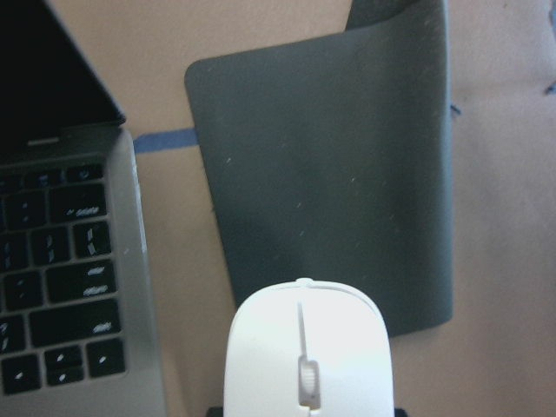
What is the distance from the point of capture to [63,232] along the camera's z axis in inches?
7.71

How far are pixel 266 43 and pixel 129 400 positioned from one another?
0.199 meters

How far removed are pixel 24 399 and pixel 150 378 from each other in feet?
0.187

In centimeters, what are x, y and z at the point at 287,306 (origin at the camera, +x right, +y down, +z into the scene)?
(0.3, 3.1, 13.3)

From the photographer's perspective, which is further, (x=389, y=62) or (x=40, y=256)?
(x=389, y=62)

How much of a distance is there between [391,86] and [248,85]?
81 millimetres

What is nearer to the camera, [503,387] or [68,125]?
[68,125]

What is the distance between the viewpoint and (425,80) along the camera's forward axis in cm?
22.9

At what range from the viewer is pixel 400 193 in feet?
0.734

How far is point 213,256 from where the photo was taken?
21.0 centimetres

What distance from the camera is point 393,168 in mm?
225

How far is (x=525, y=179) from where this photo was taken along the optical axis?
0.238 meters

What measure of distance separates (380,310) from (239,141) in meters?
0.118

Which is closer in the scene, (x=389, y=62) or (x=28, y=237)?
(x=28, y=237)

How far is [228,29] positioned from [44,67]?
10.9 cm

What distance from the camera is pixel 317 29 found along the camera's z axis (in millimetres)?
233

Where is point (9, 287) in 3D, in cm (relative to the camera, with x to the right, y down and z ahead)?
(-12.7, 3.6, 19.0)

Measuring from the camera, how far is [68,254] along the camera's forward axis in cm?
19.5

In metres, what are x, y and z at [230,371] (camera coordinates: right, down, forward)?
(-0.015, 0.052, 0.130)

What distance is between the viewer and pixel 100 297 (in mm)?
195

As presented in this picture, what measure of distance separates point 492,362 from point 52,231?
0.241m
